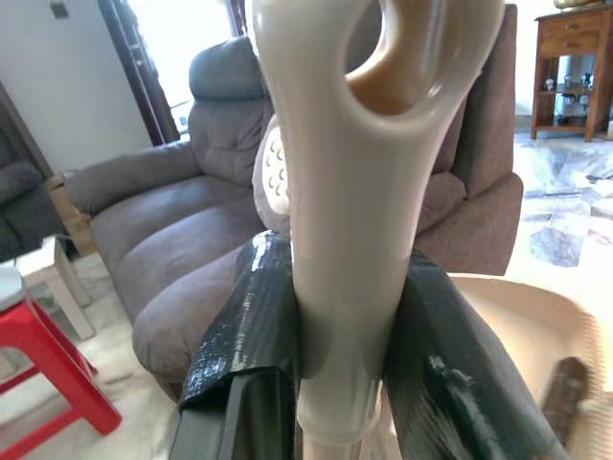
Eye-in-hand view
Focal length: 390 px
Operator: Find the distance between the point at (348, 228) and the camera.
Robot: Looking through the camera, the point at (348, 228) is about 2.4 in away.
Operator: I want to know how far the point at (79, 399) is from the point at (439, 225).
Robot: The real-world distance between the point at (79, 399) and the point at (439, 225) is approximately 39.3 in.
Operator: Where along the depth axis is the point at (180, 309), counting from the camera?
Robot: The depth of the point at (180, 309) is 23.9 in.
